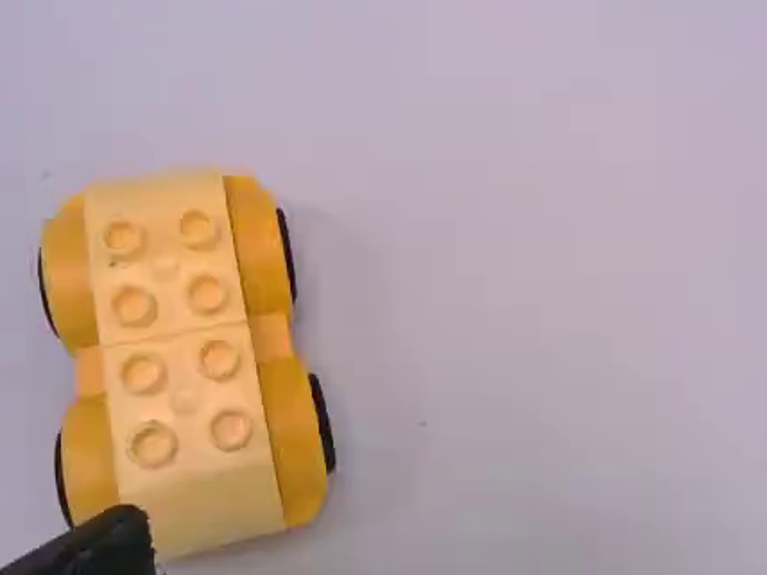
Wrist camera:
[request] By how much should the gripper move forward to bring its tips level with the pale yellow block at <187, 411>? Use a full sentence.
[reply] Projected onto the approach axis, the distance from the fingertips to the pale yellow block at <187, 411> comes to 56mm.
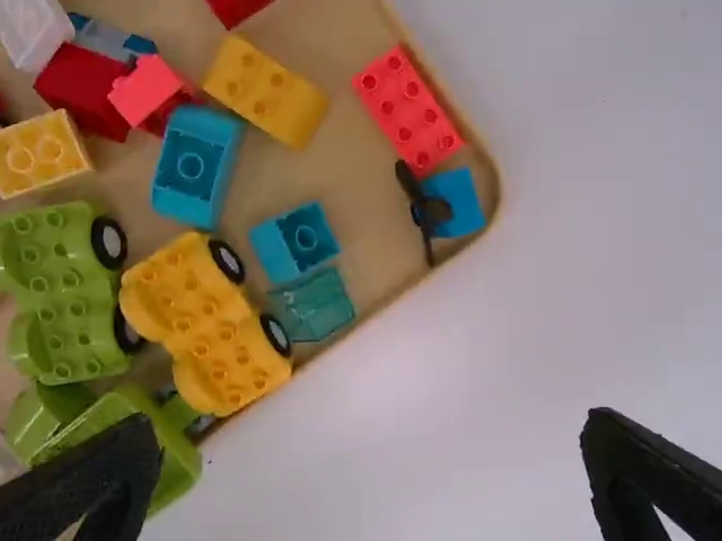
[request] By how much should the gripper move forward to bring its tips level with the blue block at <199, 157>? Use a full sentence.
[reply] Projected onto the approach axis, the distance from the fingertips to the blue block at <199, 157> comes to 160mm.
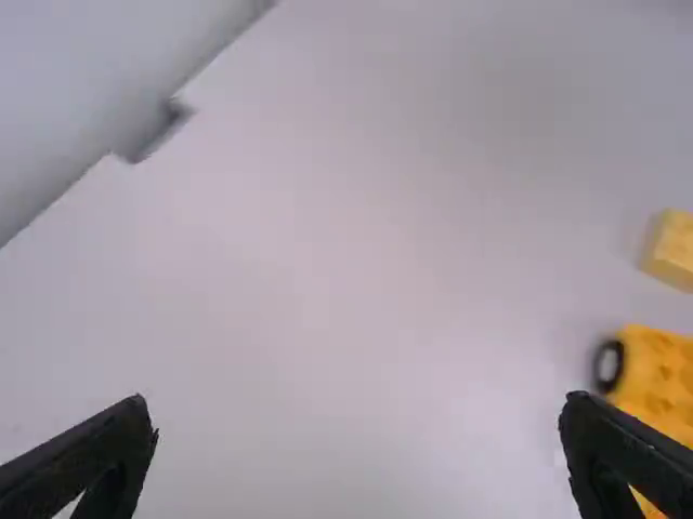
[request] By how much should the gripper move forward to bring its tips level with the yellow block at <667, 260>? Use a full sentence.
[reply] Projected onto the approach axis, the distance from the fingertips to the yellow block at <667, 260> comes to 141mm.
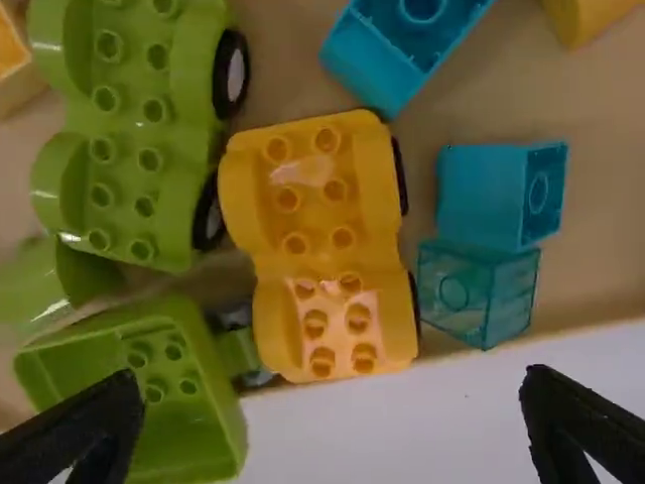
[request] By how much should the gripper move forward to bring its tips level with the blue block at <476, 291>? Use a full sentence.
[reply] Projected onto the approach axis, the distance from the fingertips to the blue block at <476, 291> comes to 45mm.
